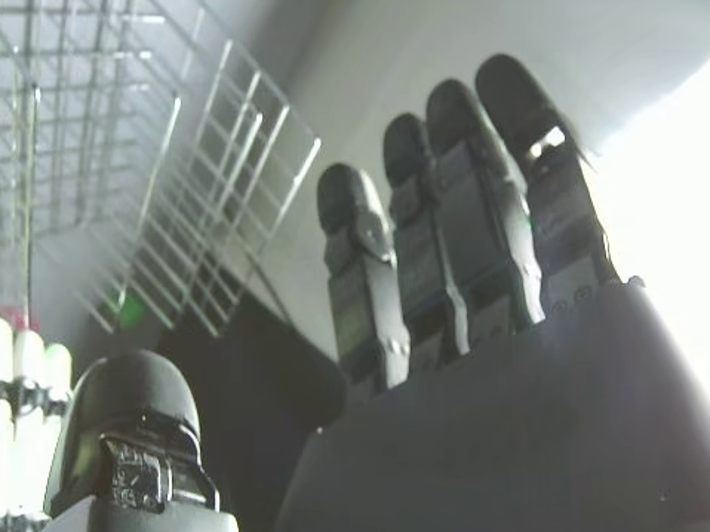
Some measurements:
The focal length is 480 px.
In this image, the depth of point column 148, row 323 is roughly 66.7 centimetres.
Seen from the camera, point column 688, row 252 lies at a depth of 36.3 centimetres.
Relative to point column 365, row 79, point column 245, row 415 is further back by 21.7 centimetres.
The z-distance from the camera to point column 138, row 39 is 34.3 centimetres.
Along the camera's viewing axis, point column 316, row 11 is 42.9 centimetres out.
The straight-line distance between point column 365, row 79 and point column 148, row 323 is 42.6 centimetres.
